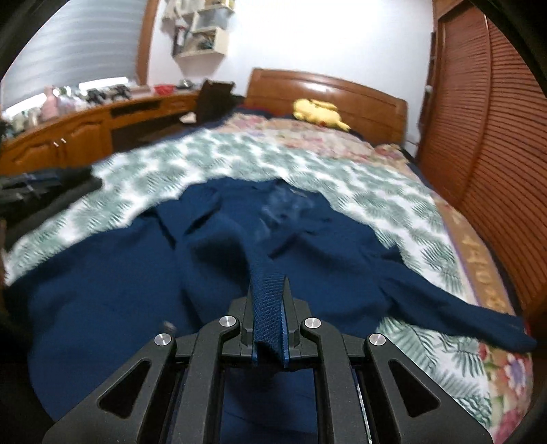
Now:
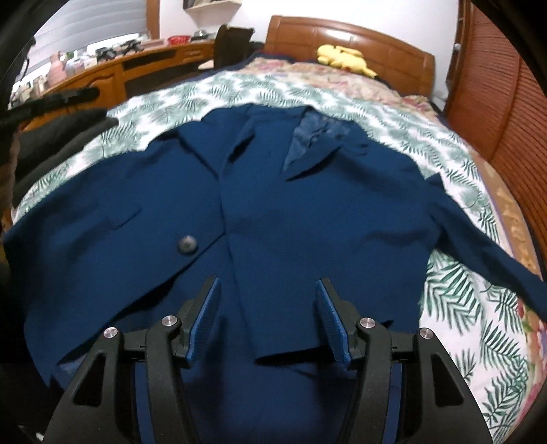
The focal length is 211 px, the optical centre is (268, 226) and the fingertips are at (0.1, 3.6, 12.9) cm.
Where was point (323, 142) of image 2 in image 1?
[288, 220]
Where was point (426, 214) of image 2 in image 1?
[378, 288]
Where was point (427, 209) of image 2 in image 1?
[379, 283]
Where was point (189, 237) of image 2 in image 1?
[168, 323]
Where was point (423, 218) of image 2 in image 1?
[375, 292]
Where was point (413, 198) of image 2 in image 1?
[367, 273]
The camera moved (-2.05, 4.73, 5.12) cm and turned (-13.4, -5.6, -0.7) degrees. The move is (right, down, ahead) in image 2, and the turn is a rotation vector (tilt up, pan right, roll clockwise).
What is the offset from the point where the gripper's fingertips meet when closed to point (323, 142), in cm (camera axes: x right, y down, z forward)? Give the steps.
In image 1: (288, 220)
Lens distortion: too large to triangulate
Depth: about 29.9 cm
Right of the camera: about 8.5 cm
Down from the camera: about -12.9 cm
Offset = (right, down, depth) - fingertips = (8.5, -12.9, 29.9) - (0.1, 3.6, 12.9) = (8.4, -16.5, 17.0) cm
Between the fingers? no
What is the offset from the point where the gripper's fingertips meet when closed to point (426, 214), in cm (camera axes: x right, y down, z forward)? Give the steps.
In image 1: (378, 288)
Lens distortion: too large to triangulate
Depth: about 21.8 cm
Right of the camera: about 20.7 cm
Down from the camera: about -1.6 cm
Offset = (right, down, depth) - fingertips = (20.7, -1.6, 21.8) - (0.1, 3.6, 12.9) = (20.6, -5.2, 8.9) cm
Between the fingers? no
